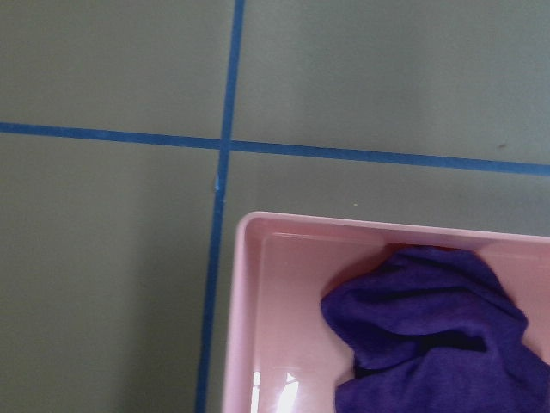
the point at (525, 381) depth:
32.8 cm
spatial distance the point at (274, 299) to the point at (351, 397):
10.3 cm
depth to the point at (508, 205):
36.9 cm
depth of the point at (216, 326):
36.6 cm
